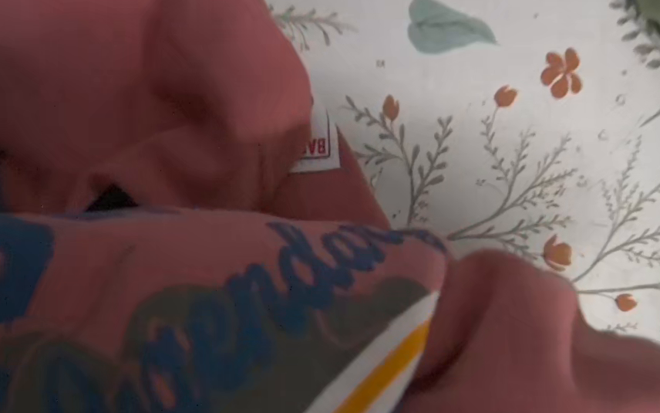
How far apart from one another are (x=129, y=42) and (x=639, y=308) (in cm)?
19.1

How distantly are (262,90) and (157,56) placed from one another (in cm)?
3.4

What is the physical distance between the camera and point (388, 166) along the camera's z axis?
18.0 centimetres

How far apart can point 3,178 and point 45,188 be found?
0.013 meters

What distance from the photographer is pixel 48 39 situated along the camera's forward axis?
143 millimetres

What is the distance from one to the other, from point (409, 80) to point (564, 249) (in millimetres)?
79

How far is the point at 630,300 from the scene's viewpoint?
191mm

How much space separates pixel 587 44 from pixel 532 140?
0.130 ft

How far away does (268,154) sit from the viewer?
14.0 centimetres

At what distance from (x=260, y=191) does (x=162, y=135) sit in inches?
1.17

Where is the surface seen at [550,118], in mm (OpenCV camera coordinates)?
(78, -28, 192)

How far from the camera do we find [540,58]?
19.4 cm

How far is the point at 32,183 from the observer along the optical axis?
0.477 ft

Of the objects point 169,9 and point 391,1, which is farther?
point 391,1

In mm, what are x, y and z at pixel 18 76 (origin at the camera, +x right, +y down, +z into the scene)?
(-86, -32, 143)

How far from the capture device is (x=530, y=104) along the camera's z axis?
191mm

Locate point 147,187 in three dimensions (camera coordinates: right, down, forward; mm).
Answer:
(-48, -4, 134)

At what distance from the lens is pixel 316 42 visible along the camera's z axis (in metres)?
0.180

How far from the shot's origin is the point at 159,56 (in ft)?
0.473
